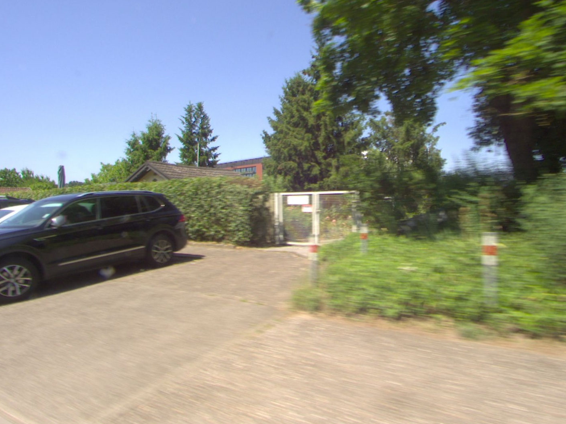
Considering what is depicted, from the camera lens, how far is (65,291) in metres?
6.66

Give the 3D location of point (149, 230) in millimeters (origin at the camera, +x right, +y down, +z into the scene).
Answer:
(-2776, 373, 8430)

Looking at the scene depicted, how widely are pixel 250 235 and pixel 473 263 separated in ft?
24.1

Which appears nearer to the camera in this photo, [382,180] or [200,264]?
[200,264]

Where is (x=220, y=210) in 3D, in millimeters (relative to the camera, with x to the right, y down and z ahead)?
(-1826, -33, 11701)

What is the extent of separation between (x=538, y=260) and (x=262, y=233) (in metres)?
7.77

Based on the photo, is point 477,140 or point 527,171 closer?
point 527,171

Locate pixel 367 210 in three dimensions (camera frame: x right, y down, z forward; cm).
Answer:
(214, -2, 984)

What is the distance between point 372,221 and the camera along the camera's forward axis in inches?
373

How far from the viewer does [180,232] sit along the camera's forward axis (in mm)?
9173

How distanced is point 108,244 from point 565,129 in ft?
32.1

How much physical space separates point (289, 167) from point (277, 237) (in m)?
13.2

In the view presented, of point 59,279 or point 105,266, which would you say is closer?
point 59,279

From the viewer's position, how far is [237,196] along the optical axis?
440 inches

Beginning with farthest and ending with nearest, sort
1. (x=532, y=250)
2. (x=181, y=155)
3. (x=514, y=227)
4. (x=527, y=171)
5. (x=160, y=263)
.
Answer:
1. (x=181, y=155)
2. (x=160, y=263)
3. (x=527, y=171)
4. (x=514, y=227)
5. (x=532, y=250)

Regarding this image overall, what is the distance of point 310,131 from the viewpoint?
26.1 meters

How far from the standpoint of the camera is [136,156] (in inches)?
1637

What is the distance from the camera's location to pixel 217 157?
172ft

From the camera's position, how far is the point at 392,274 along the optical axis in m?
4.77

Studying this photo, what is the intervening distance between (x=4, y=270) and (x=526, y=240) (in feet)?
26.1

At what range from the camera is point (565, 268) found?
410cm

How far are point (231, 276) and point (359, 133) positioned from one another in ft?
64.4

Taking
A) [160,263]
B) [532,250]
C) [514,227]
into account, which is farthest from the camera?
[160,263]
